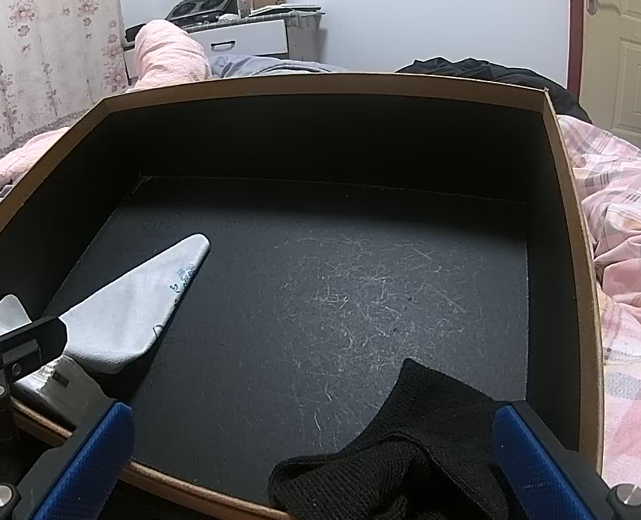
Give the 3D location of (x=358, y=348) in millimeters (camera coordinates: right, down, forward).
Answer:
(19, 44, 210)

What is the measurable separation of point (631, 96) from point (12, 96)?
2814mm

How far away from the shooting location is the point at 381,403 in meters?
0.19

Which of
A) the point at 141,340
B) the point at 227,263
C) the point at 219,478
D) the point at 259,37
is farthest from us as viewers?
the point at 259,37

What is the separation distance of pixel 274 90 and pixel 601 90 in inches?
85.78

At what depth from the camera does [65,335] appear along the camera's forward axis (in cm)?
16.2

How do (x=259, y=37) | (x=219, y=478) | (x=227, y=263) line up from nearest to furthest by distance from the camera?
(x=219, y=478) < (x=227, y=263) < (x=259, y=37)

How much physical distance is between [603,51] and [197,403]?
230.8cm

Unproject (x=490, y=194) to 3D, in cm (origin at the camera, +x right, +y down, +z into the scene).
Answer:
(11.3, -4.4, 26.7)

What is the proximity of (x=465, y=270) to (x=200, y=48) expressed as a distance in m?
0.57

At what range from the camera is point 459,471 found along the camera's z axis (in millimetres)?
122

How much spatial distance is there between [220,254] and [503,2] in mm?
2066

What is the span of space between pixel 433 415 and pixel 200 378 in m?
0.12

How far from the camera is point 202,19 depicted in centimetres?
179.8

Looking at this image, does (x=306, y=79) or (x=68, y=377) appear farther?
(x=306, y=79)

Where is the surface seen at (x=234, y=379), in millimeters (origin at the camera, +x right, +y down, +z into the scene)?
(-43, 60, 205)

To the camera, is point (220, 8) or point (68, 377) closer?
point (68, 377)

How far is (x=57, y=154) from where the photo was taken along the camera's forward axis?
260 millimetres

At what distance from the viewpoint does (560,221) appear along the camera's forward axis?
177 millimetres

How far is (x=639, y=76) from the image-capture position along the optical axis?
157.6 cm

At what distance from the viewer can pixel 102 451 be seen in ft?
0.27

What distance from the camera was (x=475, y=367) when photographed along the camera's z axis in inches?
7.59
